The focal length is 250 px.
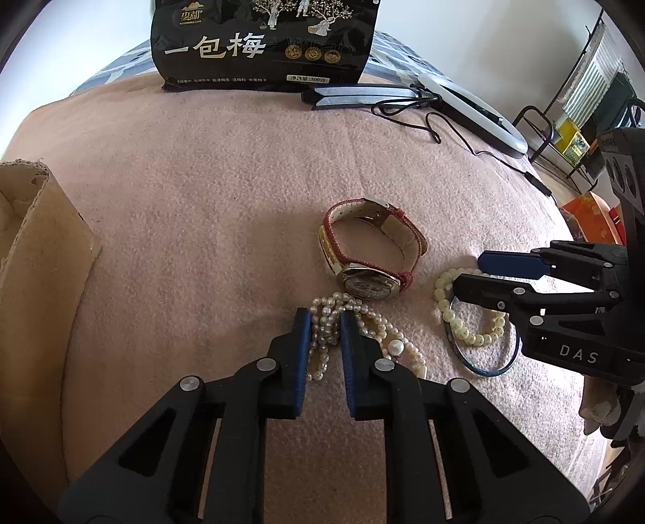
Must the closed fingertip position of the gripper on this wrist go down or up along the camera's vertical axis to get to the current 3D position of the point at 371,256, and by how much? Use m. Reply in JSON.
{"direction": "up", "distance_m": 0.033}

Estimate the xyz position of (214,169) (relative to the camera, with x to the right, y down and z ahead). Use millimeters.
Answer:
(-75, -59, 154)

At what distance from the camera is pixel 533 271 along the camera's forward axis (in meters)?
0.124

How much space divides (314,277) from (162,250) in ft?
0.287

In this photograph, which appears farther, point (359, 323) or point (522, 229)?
point (522, 229)

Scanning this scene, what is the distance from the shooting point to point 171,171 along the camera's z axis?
0.147 m

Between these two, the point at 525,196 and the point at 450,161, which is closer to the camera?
the point at 450,161

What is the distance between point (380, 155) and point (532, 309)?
0.170m

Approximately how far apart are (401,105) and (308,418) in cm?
32.1

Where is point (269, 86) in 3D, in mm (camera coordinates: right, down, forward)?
(-60, -186, 226)

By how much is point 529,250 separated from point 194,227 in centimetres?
29.4

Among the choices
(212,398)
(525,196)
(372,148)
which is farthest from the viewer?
(525,196)

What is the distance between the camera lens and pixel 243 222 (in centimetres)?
13.9

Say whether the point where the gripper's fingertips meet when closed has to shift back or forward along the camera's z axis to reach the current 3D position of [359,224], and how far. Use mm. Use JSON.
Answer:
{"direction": "forward", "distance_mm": 26}

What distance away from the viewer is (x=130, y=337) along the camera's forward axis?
0.092 meters

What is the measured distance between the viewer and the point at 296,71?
0.694 feet

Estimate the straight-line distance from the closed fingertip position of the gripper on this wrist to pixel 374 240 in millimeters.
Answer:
58

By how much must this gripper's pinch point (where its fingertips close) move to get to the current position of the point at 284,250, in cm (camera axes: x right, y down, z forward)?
(-2.1, -3.7, 0.5)

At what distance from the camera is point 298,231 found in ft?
0.470

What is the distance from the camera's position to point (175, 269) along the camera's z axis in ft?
0.379

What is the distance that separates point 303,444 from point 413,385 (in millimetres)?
62

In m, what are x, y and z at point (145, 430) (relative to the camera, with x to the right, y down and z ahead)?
(-0.049, 0.049, 0.042)

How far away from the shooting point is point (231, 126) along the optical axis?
18.3 cm

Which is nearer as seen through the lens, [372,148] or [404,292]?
[404,292]

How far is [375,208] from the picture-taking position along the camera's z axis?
0.485 feet

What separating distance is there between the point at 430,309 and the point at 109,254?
0.645 feet

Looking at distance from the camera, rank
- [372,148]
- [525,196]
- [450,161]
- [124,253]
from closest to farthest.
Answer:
[124,253], [372,148], [450,161], [525,196]
